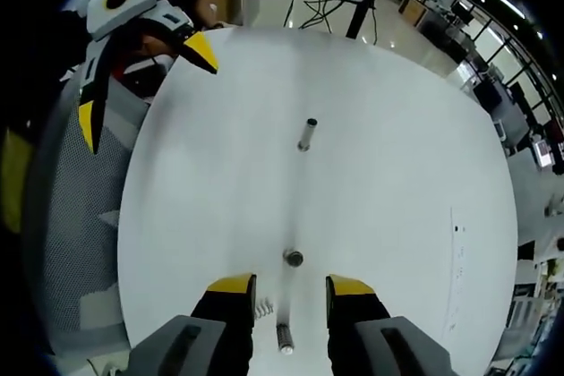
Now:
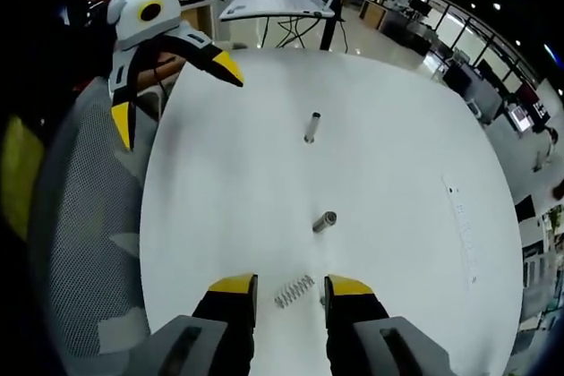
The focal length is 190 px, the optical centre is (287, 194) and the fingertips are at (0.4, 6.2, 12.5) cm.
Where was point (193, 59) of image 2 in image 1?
[168, 42]
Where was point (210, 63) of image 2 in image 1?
[182, 46]
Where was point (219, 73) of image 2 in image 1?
[193, 58]
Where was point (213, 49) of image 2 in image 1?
[186, 31]
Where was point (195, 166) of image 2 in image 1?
[180, 158]
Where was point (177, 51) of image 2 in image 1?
[154, 33]
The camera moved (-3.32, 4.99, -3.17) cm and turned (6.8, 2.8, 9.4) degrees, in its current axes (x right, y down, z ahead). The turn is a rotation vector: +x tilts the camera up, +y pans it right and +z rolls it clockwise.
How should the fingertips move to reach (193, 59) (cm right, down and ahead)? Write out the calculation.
Match in image 1: (168, 42)
Lens distortion: too large to triangulate
Depth ≈ 15.5 cm
Right of the camera ≈ -10.7 cm
Down from the camera ≈ -15.3 cm
From the fingertips = (right, down, depth) - fingertips = (-10.7, -15.3, 15.5) - (0.4, 6.2, 12.5) = (-11.1, -21.5, 3.0) cm
Is that point where the fingertips would close? no
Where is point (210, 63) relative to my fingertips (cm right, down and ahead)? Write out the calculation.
Match in image 1: (182, 46)
Lens distortion: too large to triangulate
Depth ≈ 15.6 cm
Right of the camera ≈ -8.3 cm
Down from the camera ≈ -14.2 cm
From the fingertips = (right, down, depth) - fingertips = (-8.3, -14.2, 15.6) - (0.4, 6.2, 12.5) = (-8.7, -20.4, 3.1) cm
Is that point where the fingertips would close? no
